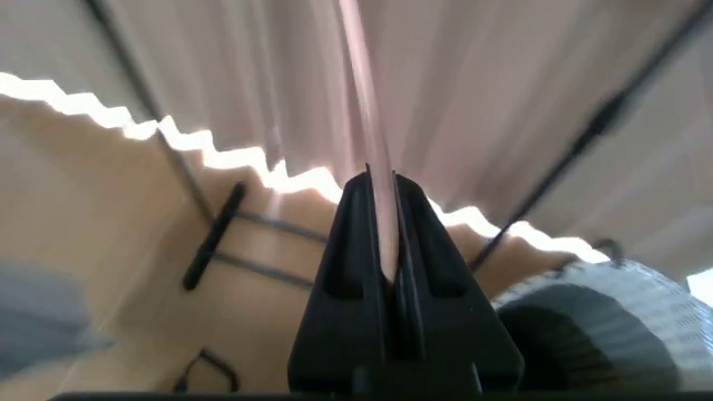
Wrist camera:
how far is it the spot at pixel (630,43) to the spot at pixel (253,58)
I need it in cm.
Looks like 80.3 cm.

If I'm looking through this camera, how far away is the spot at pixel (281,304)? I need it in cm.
Looks like 100.7 cm.

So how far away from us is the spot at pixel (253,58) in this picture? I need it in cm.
86.7 cm, roughly.

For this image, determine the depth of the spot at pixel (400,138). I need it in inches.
Its depth is about 40.7 in.

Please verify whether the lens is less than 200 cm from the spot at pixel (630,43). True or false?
true

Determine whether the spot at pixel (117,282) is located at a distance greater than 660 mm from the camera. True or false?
true

